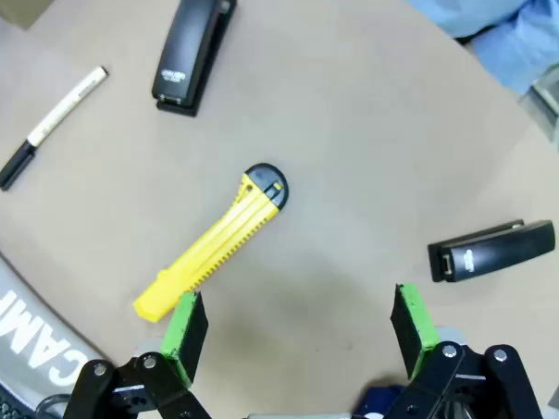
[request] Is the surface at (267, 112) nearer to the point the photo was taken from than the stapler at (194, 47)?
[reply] No.
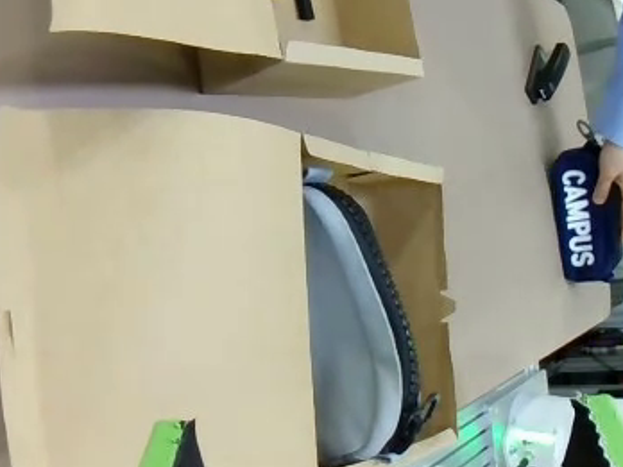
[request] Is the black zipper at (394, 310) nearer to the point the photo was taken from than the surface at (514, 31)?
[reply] Yes.
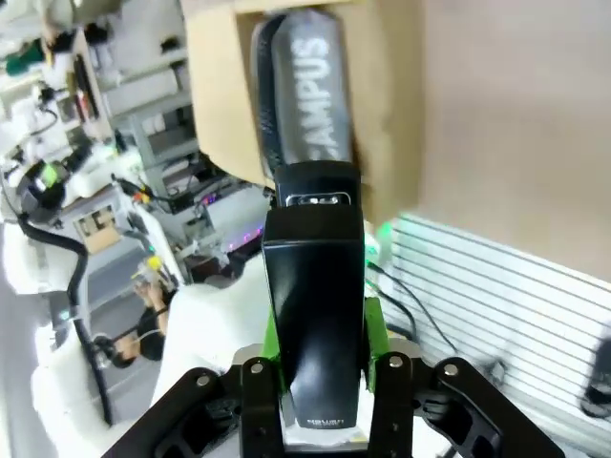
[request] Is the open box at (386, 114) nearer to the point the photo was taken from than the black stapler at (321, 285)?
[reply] No.
